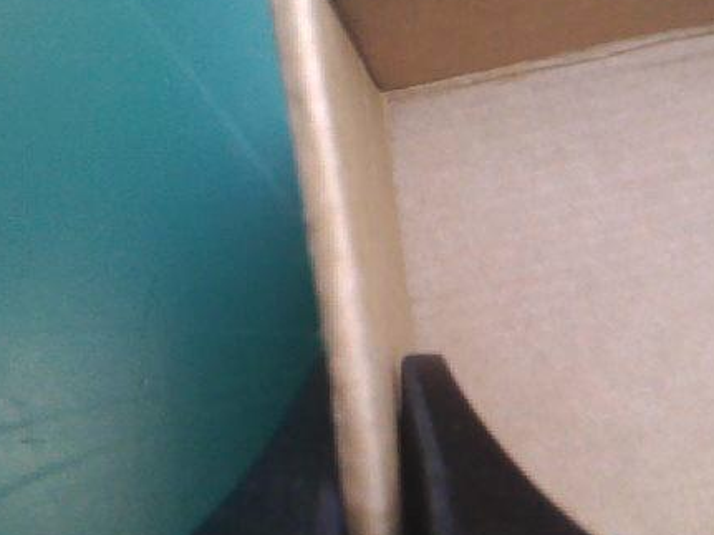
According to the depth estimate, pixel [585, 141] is 15.2 centimeters from the camera.
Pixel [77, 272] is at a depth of 18.2 centimeters.
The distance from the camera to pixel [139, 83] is 17.9 centimeters.
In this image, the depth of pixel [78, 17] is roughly 17.7 centimeters.
